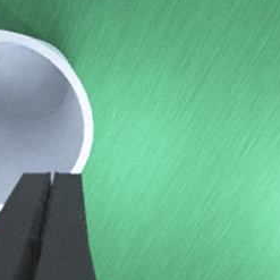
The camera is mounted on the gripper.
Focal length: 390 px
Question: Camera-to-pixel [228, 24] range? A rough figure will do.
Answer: Roughly 23cm

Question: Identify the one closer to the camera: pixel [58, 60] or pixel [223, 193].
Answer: Pixel [58, 60]

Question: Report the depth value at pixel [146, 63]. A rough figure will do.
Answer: Roughly 23cm

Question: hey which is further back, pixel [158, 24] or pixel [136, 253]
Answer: Pixel [136, 253]

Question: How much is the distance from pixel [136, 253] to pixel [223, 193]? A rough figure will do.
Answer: Roughly 7cm

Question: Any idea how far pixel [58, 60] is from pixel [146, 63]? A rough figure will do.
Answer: Roughly 10cm

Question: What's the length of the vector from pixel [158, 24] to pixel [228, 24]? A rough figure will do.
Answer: Roughly 4cm

